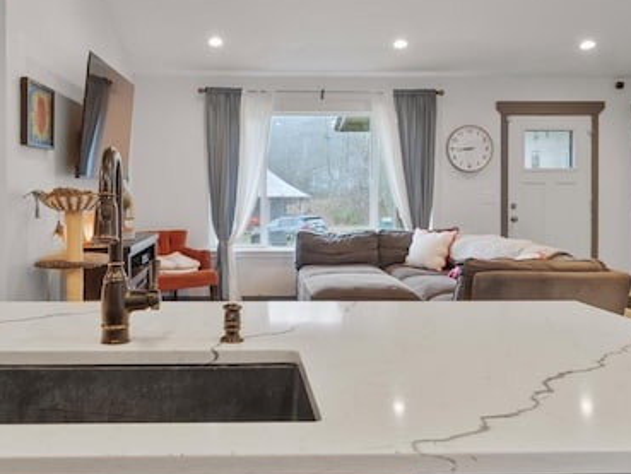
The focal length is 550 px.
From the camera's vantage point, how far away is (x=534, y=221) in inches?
228

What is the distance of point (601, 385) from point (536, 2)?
13.8 feet

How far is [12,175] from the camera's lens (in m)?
2.48

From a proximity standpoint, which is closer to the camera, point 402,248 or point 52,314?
point 52,314

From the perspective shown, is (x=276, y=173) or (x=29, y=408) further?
(x=276, y=173)

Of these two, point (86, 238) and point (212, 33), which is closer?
point (86, 238)

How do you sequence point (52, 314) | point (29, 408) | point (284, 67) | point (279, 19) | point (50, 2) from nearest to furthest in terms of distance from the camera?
point (29, 408), point (52, 314), point (50, 2), point (279, 19), point (284, 67)

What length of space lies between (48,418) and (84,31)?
3230mm

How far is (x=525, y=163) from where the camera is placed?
5.76 meters

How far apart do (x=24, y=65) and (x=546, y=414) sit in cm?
272

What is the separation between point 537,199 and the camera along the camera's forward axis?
5.78m

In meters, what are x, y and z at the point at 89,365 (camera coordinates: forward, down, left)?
(1.02, 0.24, 0.42)

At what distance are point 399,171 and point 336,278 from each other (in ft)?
5.59

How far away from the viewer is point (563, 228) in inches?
229

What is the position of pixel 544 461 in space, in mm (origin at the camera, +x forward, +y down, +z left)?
(694, 255, -260)

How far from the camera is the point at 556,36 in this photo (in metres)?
4.90

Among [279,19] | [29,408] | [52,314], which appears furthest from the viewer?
[279,19]

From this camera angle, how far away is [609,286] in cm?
313

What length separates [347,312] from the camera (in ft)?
4.55

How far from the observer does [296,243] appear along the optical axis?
532 cm

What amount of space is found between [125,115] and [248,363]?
11.3 feet

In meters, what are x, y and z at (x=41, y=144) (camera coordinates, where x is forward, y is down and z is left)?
(2.76, -0.49, 1.45)

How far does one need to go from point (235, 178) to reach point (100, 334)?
170 inches
